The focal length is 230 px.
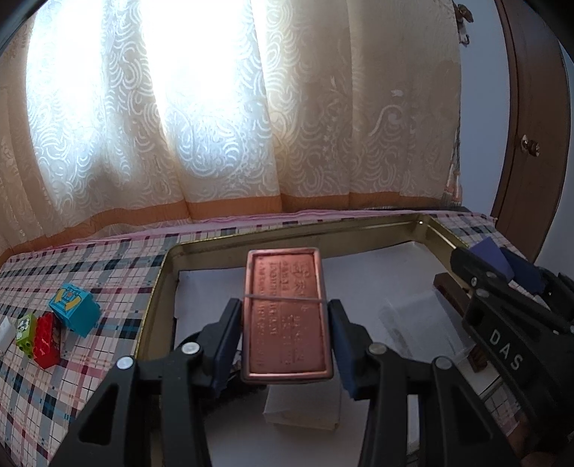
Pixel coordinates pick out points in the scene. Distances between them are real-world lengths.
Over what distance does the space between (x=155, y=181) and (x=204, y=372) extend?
11.78 inches

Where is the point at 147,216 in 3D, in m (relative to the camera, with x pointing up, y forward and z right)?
(0.031, 0.316, -0.222)

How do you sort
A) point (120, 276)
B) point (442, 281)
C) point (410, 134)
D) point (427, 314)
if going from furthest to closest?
point (410, 134) → point (120, 276) → point (442, 281) → point (427, 314)

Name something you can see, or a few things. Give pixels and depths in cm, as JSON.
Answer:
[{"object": "white packet", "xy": [301, 410], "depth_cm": 9.2}, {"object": "gold metal tray", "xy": [291, 236], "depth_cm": 22.2}, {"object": "flat copper-coloured tin", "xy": [285, 313], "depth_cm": 10.4}]

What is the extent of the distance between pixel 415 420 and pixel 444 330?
0.071 m

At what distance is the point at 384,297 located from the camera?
19.0 centimetres

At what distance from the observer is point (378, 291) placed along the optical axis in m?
0.196

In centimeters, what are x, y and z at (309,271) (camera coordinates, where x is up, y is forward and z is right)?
(-2.0, 12.1, 1.2)

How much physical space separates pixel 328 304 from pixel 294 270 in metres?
0.027

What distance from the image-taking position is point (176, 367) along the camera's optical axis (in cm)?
6.1

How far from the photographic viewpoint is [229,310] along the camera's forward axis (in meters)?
0.100

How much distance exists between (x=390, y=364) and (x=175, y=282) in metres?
0.189

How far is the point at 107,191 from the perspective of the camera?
0.301 meters

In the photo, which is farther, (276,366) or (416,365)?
(276,366)

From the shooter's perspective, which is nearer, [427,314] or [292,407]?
[292,407]

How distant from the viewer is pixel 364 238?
0.788 feet

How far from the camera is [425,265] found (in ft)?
0.720

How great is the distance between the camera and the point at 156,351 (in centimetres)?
12.0
